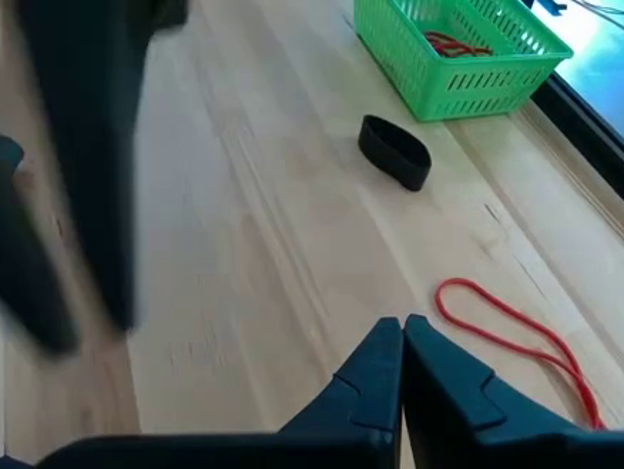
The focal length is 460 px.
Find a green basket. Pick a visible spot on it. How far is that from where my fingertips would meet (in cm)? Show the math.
Where the fingertips would meet: at (406, 335), depth ≈ 10.9 cm
Green basket: at (462, 86), depth ≈ 30.1 cm
Ahead = object depth - fingertip depth = 30.1 - 10.9 = 19.2 cm
Right of the fingertips ≈ 5.5 cm
Down from the fingertips ≈ -13.0 cm
Distance = sqrt(ahead^2 + right^2 + down^2) = sqrt(19.2^2 + 5.5^2 + (-13.0)^2) = 23.8 cm
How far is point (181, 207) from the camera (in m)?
0.242
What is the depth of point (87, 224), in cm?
7.5
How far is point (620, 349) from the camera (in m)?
0.243
